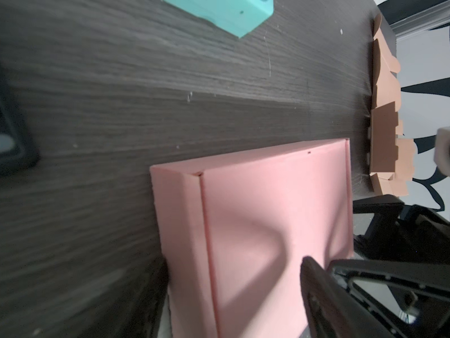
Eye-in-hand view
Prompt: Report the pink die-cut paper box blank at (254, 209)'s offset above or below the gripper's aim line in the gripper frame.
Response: Up by 32 millimetres

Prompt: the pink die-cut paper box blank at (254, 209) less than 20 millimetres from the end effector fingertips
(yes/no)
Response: No

